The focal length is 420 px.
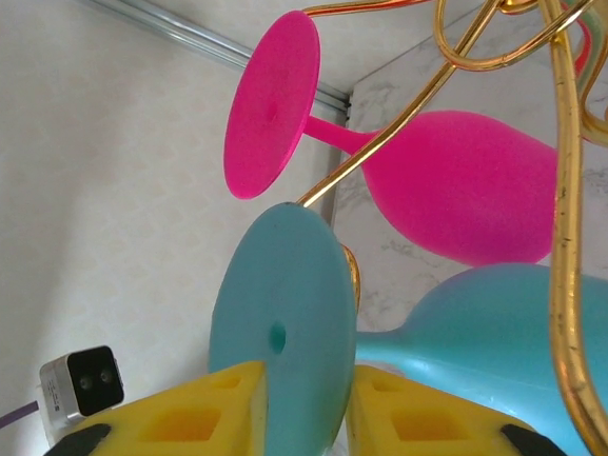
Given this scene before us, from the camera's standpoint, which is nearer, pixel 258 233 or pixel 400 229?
pixel 258 233

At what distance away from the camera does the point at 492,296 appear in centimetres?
13.4

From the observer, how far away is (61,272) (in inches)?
23.35

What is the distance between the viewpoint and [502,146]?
0.197 metres

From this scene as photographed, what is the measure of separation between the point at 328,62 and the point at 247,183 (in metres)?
0.658

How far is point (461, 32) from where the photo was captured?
578mm

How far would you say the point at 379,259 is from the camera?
2.032 feet

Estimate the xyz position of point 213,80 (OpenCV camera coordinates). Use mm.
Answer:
(-163, -266, 742)

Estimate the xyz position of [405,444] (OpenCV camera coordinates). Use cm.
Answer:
(1.5, 3.2, 6.0)

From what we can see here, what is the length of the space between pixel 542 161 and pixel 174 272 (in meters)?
0.588

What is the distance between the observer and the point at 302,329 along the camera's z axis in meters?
0.098

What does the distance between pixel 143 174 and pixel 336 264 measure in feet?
2.099

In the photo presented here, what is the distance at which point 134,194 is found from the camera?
65.6 centimetres

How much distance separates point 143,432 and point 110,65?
28.10 inches

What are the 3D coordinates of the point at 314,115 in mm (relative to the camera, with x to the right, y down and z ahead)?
(22, -231, 849)

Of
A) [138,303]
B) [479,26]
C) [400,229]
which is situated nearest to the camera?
[479,26]

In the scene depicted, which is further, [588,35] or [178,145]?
[178,145]

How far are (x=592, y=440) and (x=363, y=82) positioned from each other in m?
0.791

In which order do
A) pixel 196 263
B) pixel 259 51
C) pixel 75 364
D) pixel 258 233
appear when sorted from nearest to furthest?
pixel 258 233 → pixel 259 51 → pixel 75 364 → pixel 196 263

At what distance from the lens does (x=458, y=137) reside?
0.194m

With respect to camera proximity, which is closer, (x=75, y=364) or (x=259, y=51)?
(x=259, y=51)

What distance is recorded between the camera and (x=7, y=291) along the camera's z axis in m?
0.558

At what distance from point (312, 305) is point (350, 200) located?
63.7 centimetres
